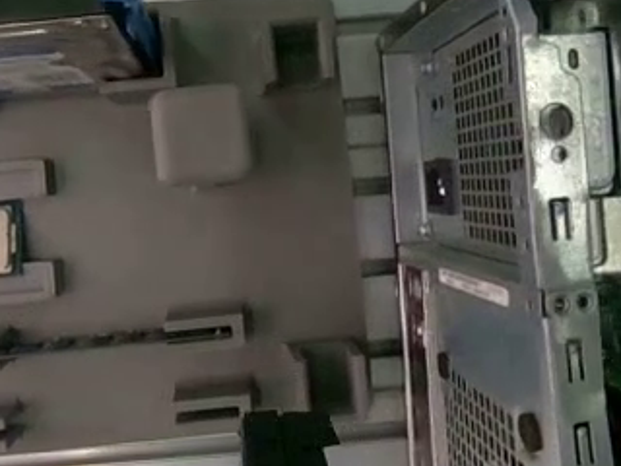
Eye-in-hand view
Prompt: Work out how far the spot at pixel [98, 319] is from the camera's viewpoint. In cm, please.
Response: 36.4

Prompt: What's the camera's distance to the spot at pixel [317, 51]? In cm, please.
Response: 34.3

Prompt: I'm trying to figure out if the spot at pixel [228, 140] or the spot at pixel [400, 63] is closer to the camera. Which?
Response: spot at pixel [228, 140]

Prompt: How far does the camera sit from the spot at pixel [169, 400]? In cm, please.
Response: 37.0

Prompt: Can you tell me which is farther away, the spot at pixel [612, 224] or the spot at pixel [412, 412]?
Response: spot at pixel [412, 412]

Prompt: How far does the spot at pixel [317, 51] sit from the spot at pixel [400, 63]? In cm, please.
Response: 4.9

